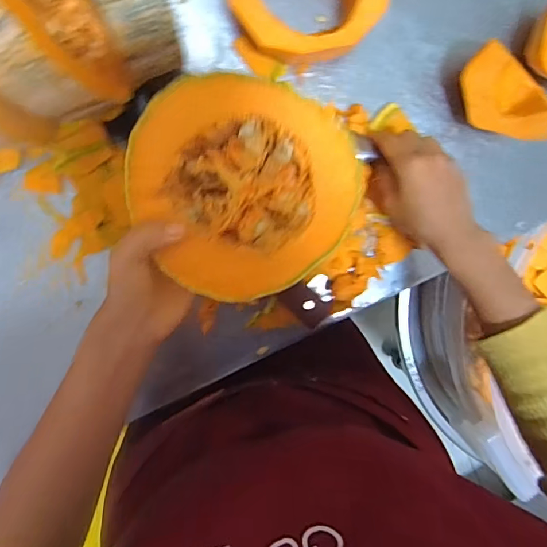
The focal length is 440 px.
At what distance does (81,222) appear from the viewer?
452mm

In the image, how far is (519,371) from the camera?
0.377m

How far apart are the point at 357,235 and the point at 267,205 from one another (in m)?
0.220

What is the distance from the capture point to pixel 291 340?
0.491 metres

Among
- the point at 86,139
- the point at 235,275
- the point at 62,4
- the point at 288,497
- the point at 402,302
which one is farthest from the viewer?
the point at 402,302

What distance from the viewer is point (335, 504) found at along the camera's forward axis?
0.233 metres

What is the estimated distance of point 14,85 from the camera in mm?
309

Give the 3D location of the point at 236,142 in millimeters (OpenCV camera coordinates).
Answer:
(-24, -87, 276)

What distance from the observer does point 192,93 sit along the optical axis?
0.870ft

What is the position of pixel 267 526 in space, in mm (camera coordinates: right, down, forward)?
(-4, 107, 225)

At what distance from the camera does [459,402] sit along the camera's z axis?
78.1 centimetres

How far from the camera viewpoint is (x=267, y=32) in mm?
392

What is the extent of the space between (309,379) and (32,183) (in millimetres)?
349

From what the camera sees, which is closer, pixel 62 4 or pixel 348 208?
pixel 348 208

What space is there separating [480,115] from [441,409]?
0.523 metres

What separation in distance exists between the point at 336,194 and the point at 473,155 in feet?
0.957

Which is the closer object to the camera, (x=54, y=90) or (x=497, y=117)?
(x=54, y=90)

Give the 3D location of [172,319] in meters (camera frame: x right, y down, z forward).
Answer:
(-0.076, 0.030, 0.343)

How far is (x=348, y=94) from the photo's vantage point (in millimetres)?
473

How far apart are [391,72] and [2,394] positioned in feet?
1.779

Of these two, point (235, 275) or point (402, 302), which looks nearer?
point (235, 275)

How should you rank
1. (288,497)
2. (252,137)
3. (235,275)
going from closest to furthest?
1. (288,497)
2. (252,137)
3. (235,275)

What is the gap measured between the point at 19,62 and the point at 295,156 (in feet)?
0.713
